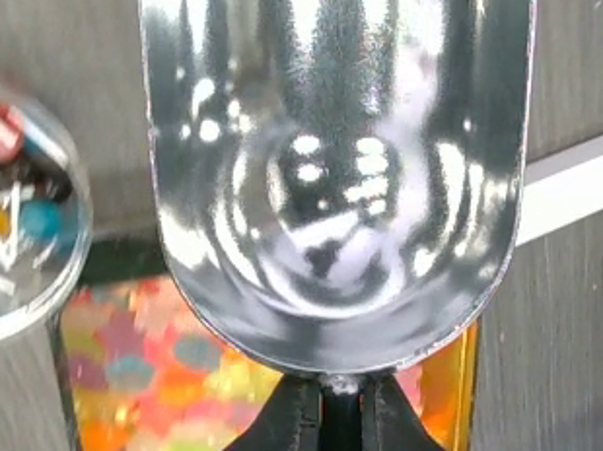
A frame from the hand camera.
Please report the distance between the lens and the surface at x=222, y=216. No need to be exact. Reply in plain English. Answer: Estimated at 14 cm.
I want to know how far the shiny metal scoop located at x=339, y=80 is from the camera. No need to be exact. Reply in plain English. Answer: Around 13 cm.
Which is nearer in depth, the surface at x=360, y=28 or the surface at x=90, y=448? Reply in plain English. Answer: The closer one is the surface at x=360, y=28.
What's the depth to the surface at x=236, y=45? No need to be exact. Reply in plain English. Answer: It's about 13 cm away.
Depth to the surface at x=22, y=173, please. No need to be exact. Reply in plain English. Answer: 28 cm from the camera.
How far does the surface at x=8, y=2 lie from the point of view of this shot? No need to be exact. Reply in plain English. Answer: 27 cm or so.
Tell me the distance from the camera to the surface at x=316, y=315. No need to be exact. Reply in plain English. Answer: Around 14 cm.
